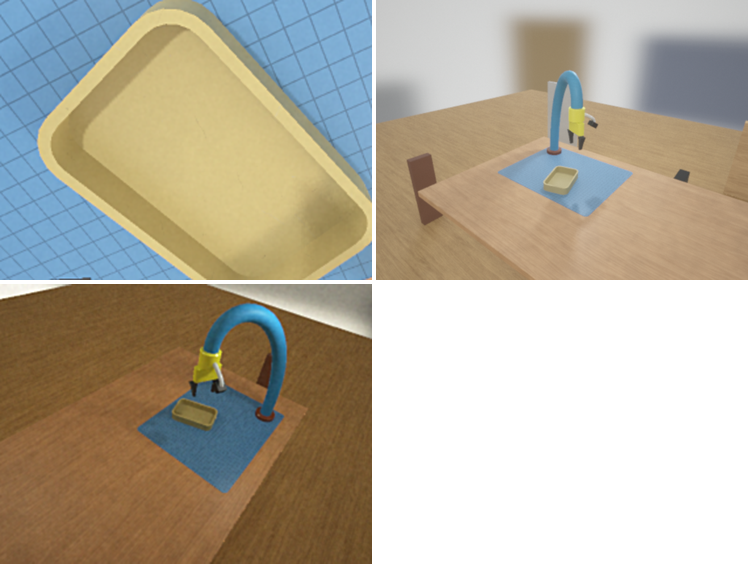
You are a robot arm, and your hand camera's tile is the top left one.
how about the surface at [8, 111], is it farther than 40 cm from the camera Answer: no
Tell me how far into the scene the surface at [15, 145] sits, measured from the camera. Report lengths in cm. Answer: 30.9 cm
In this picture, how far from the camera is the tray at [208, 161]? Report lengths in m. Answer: 0.295 m
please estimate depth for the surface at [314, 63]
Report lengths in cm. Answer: 26.5 cm
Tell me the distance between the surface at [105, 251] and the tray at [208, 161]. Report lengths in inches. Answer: 4.2 in
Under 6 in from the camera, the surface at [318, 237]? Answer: no
